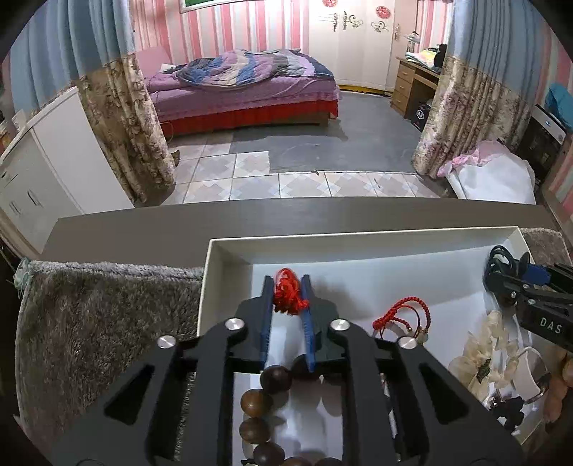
what depth is the bed @ (247, 96) at
Report lengths in feet.
=> 5.0 feet
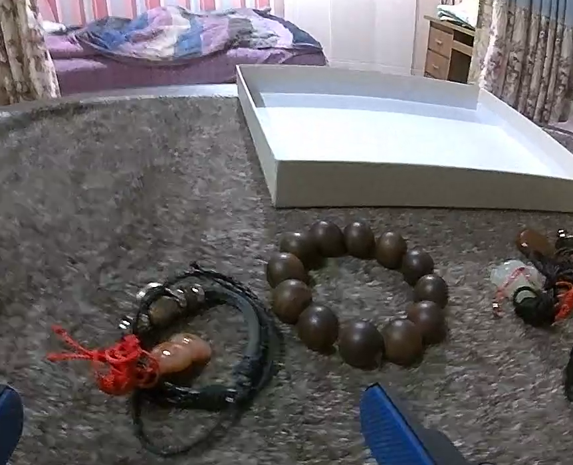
what depth is the empty white tray @ (423, 143) at
Report lengths in feet.
=> 1.2 feet
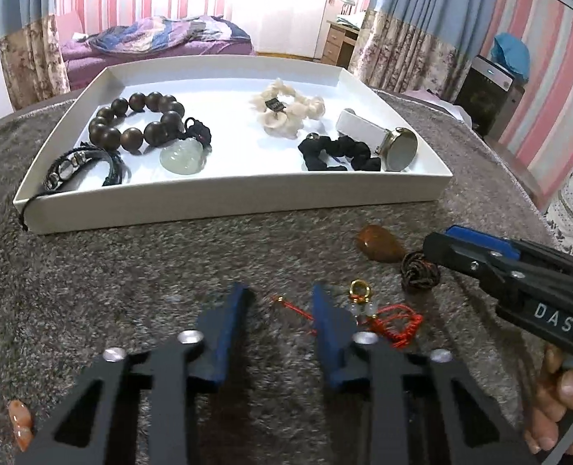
what depth is the watch @ (399, 150) at
Report lengths in feet.
=> 0.7 feet
